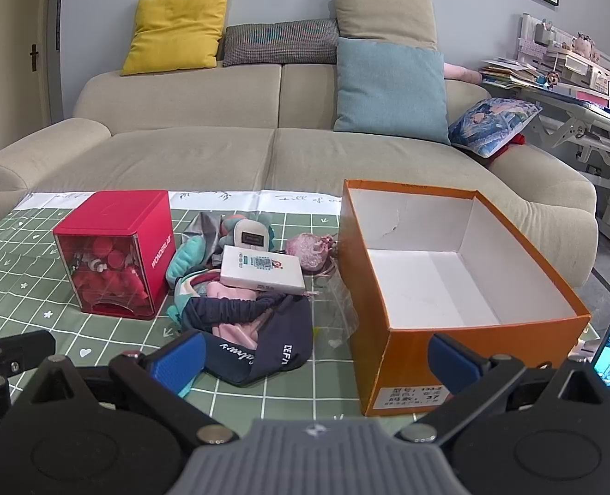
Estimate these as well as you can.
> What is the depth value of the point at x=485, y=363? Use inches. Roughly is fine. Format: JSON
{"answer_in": 3}
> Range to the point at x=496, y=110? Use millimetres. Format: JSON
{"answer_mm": 1045}
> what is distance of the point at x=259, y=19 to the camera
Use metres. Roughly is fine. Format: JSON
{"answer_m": 1.27}
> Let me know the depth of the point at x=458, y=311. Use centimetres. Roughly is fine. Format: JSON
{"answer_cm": 41}
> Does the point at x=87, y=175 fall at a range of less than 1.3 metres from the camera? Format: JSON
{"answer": true}
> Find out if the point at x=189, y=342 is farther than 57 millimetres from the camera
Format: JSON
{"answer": true}
